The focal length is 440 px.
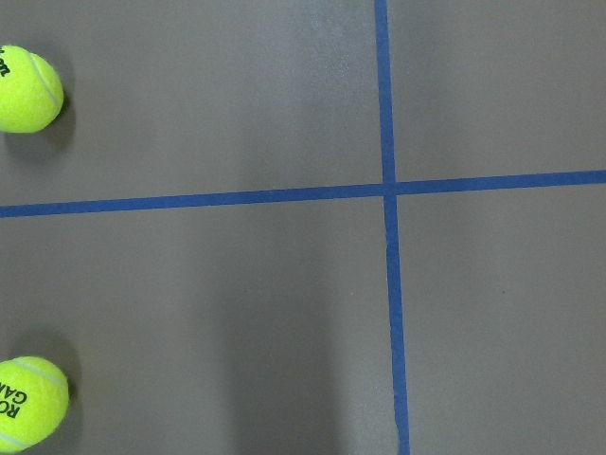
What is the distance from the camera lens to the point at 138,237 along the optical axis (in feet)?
1.221

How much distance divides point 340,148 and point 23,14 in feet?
1.042

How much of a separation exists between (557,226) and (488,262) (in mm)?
58

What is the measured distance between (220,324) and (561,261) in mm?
272

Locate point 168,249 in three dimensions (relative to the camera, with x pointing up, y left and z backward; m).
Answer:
(-0.020, 0.114, -0.369)

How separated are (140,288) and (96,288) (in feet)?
0.132

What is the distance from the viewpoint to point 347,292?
0.350m

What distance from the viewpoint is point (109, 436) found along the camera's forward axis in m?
0.367

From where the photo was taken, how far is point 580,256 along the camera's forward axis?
1.085ft

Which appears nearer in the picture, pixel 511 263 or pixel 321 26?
pixel 511 263

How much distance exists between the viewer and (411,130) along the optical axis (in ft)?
1.149

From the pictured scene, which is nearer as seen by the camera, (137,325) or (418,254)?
(418,254)

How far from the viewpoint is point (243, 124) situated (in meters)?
0.366

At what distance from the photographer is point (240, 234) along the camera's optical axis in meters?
0.362

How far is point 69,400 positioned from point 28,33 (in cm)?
32.9

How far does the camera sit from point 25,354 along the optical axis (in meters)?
0.380

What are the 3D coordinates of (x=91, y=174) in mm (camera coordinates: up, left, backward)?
(44, 185, -380)

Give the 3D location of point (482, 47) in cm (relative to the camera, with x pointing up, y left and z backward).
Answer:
(14.2, -14.3, -34.7)

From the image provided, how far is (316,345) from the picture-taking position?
0.351m

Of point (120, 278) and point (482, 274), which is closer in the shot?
point (482, 274)

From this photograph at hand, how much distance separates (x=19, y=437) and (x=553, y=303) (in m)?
0.409
